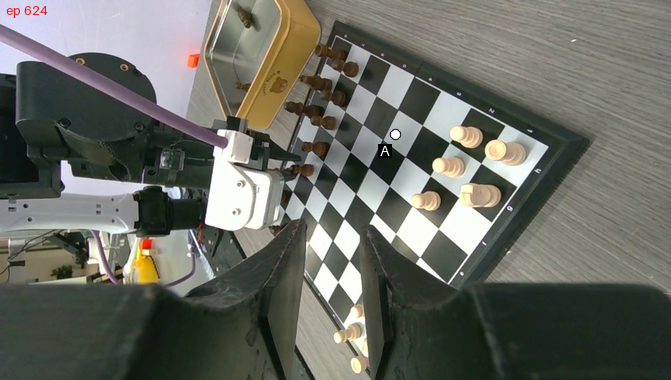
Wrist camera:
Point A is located 19 cm from the end effector's fingertips.
